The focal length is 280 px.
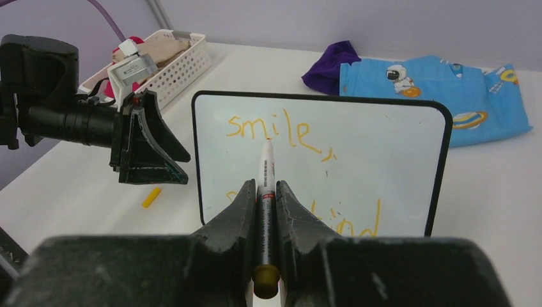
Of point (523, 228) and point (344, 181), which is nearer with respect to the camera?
point (344, 181)

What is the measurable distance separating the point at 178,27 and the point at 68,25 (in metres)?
0.313

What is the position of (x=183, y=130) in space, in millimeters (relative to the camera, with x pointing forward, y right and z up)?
(623, -195, 55)

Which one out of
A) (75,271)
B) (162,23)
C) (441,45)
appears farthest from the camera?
(162,23)

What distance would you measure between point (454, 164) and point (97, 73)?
2.725 feet

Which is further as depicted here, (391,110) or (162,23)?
(162,23)

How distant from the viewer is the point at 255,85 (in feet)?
2.202

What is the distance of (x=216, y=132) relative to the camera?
0.362 m

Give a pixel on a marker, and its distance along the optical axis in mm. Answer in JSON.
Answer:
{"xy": [266, 167], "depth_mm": 164}

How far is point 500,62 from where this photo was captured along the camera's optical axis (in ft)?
1.750

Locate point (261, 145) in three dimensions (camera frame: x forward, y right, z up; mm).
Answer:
(335, -10, 11)

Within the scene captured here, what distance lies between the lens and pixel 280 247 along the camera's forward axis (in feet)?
0.292

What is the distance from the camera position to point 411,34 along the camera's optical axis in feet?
1.898

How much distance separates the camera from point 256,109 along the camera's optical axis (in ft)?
1.066

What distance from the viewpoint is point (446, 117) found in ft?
0.782

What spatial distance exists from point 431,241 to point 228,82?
0.711m

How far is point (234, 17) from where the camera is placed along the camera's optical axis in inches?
30.40

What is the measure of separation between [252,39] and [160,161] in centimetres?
56.1
